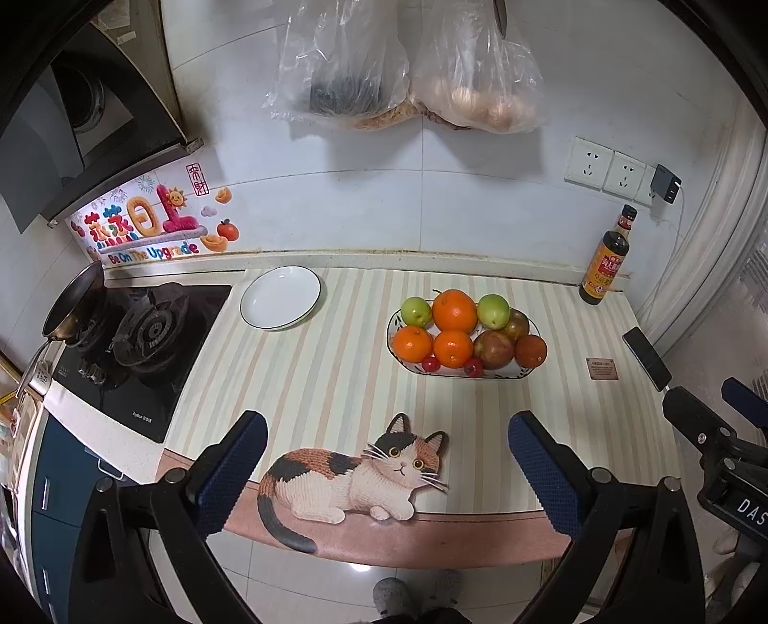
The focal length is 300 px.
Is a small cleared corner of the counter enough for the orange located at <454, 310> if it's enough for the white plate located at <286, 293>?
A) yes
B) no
A)
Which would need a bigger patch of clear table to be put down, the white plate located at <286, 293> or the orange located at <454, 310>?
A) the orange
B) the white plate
B)
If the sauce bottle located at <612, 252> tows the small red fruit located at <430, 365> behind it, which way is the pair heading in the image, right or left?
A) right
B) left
A)
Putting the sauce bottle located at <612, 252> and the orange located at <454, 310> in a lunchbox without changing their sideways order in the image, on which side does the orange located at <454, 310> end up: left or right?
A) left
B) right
A)
